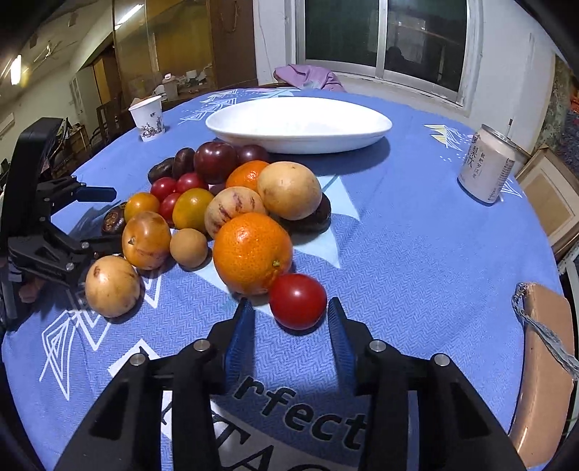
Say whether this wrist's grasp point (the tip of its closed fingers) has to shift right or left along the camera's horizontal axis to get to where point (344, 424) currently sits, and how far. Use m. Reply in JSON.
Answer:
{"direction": "right", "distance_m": 0.025}

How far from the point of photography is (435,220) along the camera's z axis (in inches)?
7.08

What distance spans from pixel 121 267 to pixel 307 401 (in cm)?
14.3

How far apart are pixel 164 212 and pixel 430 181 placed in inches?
11.35

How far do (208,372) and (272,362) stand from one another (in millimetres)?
55

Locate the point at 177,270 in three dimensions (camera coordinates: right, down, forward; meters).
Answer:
(-0.085, 0.017, 0.151)

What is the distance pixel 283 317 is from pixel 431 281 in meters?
0.110

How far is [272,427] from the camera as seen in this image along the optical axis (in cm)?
8.4

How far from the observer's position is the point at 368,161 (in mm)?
245

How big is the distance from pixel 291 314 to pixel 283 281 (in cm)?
1.7

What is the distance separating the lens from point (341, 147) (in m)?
0.204

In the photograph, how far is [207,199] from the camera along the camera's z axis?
6.15 inches

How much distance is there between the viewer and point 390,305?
12.9cm

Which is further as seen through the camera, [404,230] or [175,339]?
[404,230]

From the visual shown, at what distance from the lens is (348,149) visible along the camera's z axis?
214mm

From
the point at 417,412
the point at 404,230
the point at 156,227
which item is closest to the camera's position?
the point at 417,412

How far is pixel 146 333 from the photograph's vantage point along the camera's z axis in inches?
4.58

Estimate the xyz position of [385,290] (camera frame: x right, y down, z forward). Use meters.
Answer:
(0.062, 0.029, 0.136)

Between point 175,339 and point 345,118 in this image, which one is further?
point 345,118

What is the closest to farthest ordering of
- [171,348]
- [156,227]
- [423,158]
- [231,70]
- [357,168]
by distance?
1. [171,348]
2. [156,227]
3. [357,168]
4. [423,158]
5. [231,70]

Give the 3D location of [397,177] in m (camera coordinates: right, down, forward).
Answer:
(0.121, -0.079, 0.224)

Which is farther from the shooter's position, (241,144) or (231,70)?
(231,70)

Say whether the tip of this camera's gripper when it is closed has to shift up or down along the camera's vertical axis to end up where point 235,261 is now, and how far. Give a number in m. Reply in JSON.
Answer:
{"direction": "up", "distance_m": 0.029}

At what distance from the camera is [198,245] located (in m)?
0.143

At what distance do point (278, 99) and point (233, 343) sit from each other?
0.416m

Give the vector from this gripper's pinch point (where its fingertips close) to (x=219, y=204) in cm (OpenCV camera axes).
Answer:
(-4.6, -6.3, 0.2)

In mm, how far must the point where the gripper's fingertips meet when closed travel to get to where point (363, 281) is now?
51
